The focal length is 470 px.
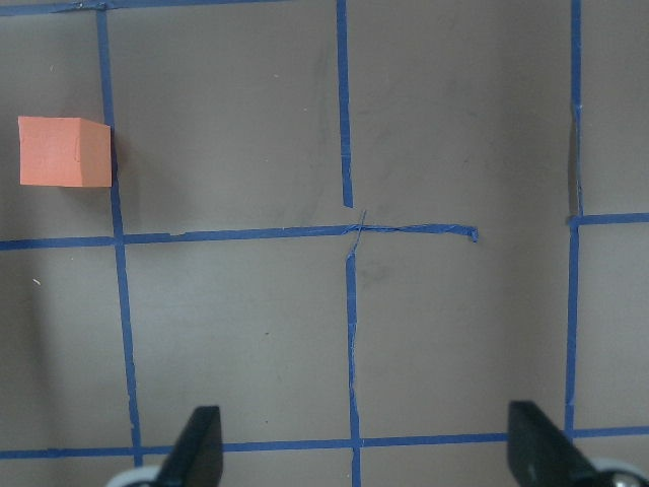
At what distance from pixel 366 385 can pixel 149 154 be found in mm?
333

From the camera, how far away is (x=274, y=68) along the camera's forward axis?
471mm

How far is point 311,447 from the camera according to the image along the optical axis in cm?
51.9

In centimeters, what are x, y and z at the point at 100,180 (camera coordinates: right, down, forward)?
(-22.1, -6.4, 46.3)

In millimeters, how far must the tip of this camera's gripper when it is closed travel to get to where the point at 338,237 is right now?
337

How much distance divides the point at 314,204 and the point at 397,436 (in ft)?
0.88

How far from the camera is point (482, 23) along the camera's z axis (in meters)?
0.47

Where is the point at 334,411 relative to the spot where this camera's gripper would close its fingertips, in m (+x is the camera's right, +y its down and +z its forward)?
(-0.003, 0.124, 0.353)

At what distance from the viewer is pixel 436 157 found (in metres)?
0.48

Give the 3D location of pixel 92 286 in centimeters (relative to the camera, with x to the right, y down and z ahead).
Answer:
(-24.7, 4.4, 49.9)

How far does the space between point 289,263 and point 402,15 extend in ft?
0.89

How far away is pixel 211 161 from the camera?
0.48 metres

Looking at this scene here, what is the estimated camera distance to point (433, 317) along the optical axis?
1.642 feet

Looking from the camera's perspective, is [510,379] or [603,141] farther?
[510,379]

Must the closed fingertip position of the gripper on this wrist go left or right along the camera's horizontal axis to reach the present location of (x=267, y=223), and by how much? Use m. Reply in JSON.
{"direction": "left", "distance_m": 0.073}

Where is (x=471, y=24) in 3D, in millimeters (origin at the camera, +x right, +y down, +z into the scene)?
(144, -218, 465)

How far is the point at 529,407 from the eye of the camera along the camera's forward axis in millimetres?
138

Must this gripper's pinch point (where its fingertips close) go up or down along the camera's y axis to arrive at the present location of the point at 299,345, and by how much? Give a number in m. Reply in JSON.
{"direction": "down", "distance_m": 0.050}

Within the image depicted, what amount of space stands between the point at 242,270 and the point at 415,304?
186 mm

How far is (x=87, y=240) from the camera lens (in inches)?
19.41

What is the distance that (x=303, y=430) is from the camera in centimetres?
51.6

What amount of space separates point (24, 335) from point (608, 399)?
63.7cm

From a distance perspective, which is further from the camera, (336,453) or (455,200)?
(336,453)

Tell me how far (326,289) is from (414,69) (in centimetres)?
24.1
